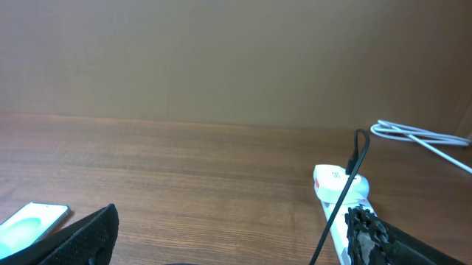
Tell me how much farther the gripper must advance to line up with the phone at (38, 217).
(A) 12 inches
(B) 4 inches
(C) 7 inches
Answer:
C
Compared with the jaws, is the phone at (38, 217) on the left or the right?
(A) right
(B) left
Answer:
B
